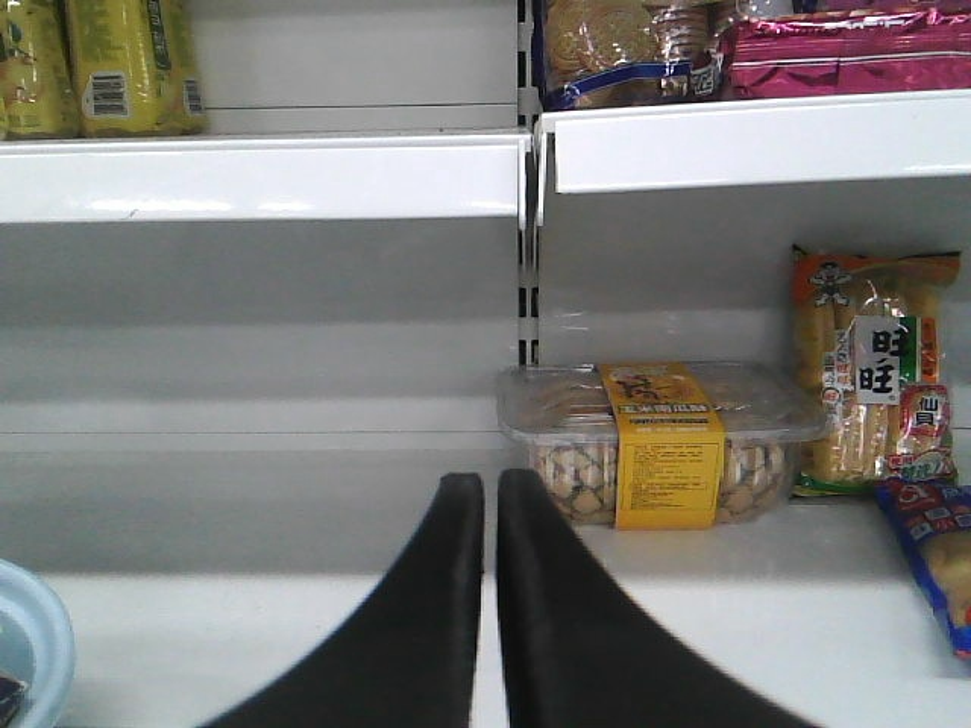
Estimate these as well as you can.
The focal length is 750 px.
> How far does the yellow label near [669, 425] sit from the gripper fingertips? (in cm)
The fingertips are 43.0 cm from the yellow label near [669, 425].
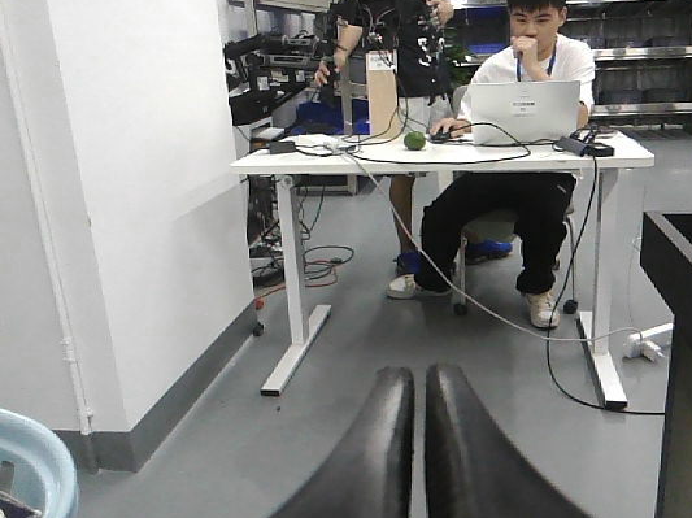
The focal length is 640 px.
> How far does the light blue basket near [44, 484] sit from the gripper fingertips? (in cm)
The fingertips are 31.0 cm from the light blue basket near [44, 484].
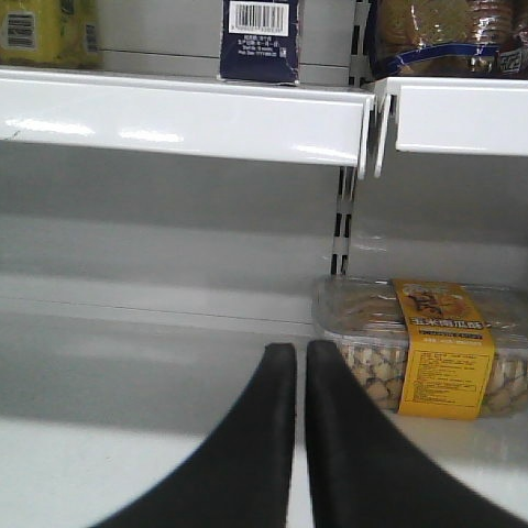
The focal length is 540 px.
> How far does the yellow label near [450, 352] sit from the gripper fingertips? (in cm)
The fingertips are 38.0 cm from the yellow label near [450, 352].
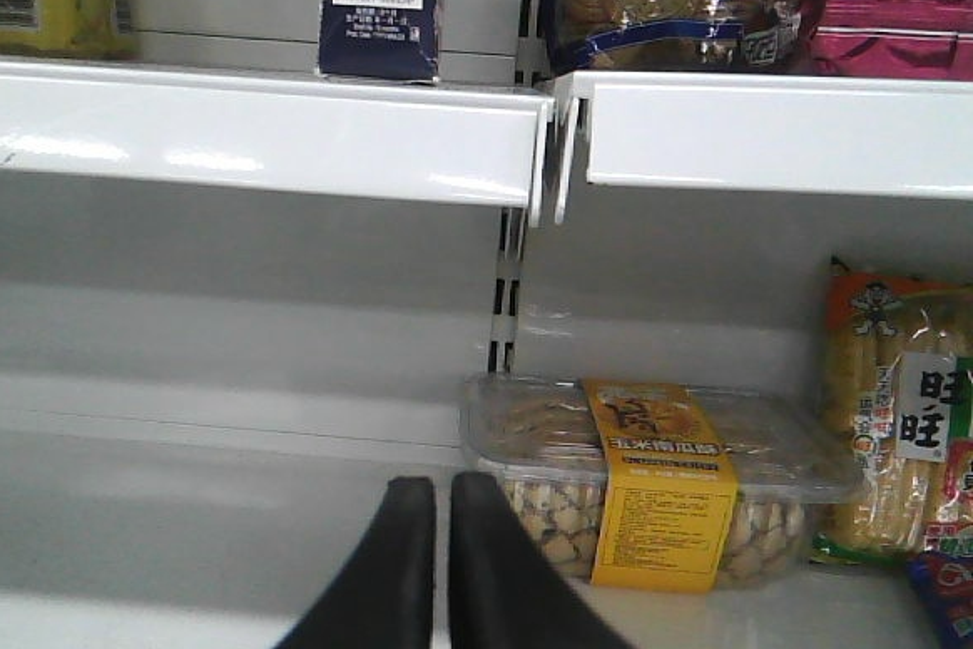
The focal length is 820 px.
> How far does the yellow label near [674, 485] sit from the gripper fingertips? (in cm)
The fingertips are 37.9 cm from the yellow label near [674, 485].
